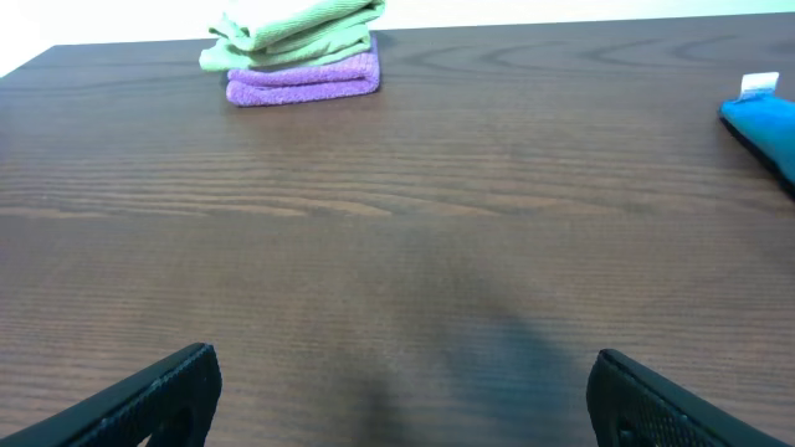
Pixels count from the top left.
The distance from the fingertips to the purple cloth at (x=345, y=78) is 36.2 centimeters.
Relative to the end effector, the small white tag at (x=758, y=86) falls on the right.
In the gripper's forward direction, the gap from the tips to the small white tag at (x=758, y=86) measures 28.4 centimeters.
